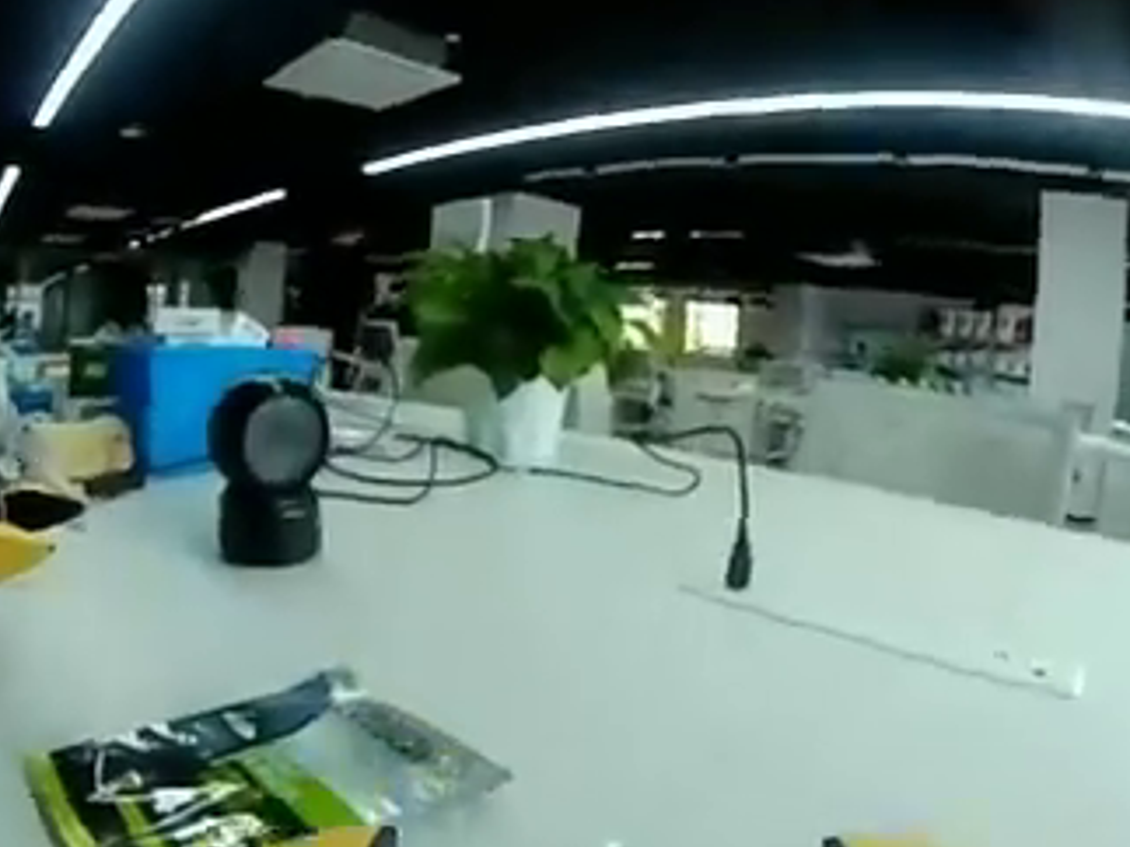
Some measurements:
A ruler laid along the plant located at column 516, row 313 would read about 10.8 in.
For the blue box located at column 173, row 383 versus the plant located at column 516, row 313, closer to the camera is the blue box.
